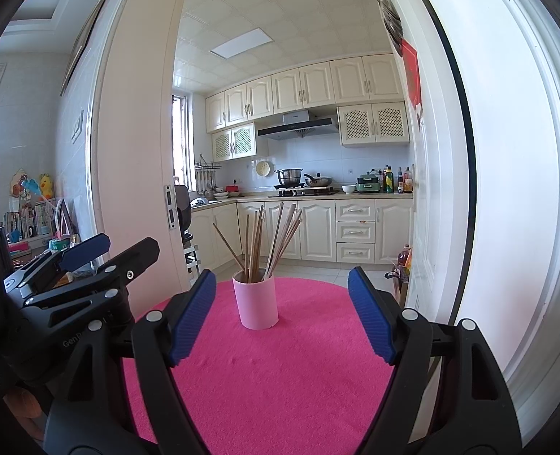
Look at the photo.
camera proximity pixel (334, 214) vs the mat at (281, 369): the mat at (281, 369)
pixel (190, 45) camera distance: 1.42 metres
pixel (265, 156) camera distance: 2.89 metres
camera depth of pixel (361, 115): 2.02 metres
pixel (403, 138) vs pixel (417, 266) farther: pixel (403, 138)
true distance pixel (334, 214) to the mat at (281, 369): 1.99 metres
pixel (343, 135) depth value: 2.18 metres
